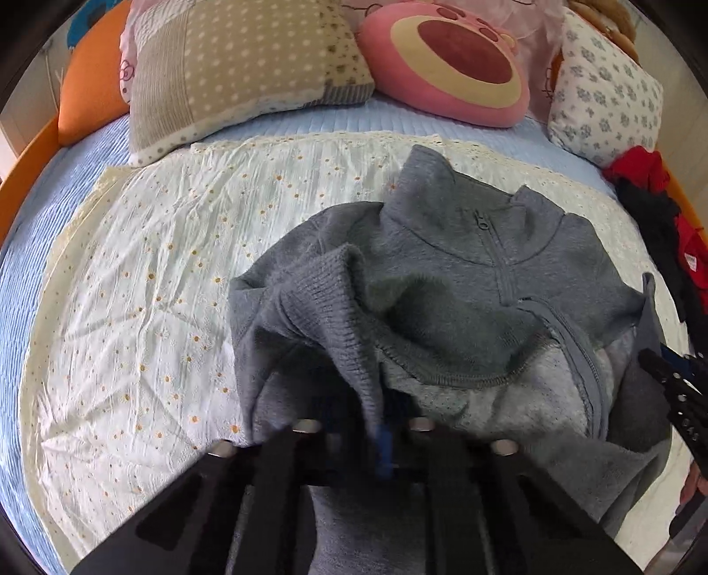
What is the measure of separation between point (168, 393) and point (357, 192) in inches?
10.18

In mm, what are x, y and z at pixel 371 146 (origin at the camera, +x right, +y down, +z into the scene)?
(18, -189, 287)

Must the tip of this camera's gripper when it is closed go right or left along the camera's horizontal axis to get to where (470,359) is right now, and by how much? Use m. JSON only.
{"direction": "right", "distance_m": 0.063}

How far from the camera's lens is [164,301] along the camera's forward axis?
208 mm

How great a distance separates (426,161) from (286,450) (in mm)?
231

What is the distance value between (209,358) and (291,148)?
0.246 m

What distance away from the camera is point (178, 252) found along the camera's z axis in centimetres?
22.6

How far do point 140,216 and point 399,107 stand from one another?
429mm

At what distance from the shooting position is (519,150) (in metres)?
0.358

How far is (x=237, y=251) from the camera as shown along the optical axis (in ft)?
0.762

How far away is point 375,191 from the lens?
26.3 cm

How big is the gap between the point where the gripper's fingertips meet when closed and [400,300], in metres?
0.046

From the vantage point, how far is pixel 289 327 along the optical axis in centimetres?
12.0

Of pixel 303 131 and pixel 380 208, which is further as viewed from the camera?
pixel 303 131

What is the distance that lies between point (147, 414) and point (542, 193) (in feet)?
1.739

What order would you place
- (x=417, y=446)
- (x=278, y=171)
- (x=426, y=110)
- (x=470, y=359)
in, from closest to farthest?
(x=417, y=446) → (x=470, y=359) → (x=278, y=171) → (x=426, y=110)

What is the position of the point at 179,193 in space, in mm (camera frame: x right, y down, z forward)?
(-211, -131, 255)

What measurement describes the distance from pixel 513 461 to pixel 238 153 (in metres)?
0.369

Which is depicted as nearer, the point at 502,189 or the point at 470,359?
the point at 470,359

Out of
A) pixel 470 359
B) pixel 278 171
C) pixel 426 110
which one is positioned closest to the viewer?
pixel 470 359

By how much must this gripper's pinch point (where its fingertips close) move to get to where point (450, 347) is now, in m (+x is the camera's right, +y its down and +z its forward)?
(0.050, -0.012, 0.009)

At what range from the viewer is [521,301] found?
0.191 metres

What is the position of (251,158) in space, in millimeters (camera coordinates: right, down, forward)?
(-125, -172, 273)

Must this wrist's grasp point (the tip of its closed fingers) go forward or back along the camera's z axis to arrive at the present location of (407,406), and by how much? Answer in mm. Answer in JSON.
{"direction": "back", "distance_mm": 42}

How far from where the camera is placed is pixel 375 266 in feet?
0.648

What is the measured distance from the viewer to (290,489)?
0.170 feet

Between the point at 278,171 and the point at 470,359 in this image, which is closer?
the point at 470,359
